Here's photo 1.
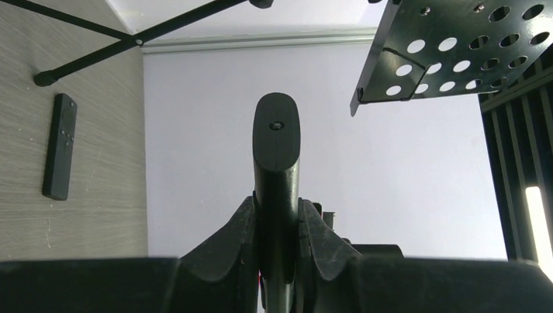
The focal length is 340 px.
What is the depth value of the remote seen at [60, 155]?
18.1 inches

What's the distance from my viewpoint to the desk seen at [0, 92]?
14.9 inches

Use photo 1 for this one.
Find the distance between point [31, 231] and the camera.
15.9 inches

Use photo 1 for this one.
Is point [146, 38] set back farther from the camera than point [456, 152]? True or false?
False

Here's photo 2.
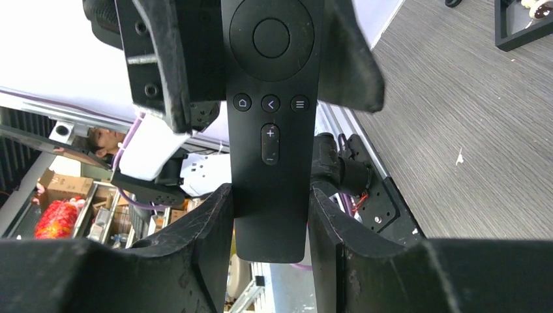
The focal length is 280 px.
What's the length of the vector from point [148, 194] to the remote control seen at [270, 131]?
15.3 inches

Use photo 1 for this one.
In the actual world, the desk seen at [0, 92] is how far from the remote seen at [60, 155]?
4.3 inches

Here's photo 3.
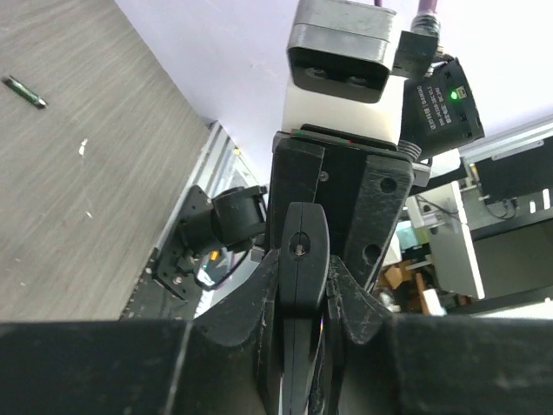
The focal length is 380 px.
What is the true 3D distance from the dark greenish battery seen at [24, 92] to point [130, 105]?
6.7 inches

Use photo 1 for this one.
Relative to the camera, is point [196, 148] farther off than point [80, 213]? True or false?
True

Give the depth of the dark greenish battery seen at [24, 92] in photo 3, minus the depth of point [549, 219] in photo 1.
-61.6 inches

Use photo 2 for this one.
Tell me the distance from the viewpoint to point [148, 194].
17.5 inches

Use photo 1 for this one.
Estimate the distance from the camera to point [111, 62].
26.8 inches

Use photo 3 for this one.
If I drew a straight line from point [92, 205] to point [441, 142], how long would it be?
15.9 inches

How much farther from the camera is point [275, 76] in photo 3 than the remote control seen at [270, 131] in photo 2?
23.9 inches

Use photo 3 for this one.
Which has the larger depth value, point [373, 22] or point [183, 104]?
Point [183, 104]

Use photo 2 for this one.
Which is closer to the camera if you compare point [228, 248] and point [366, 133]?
Point [228, 248]

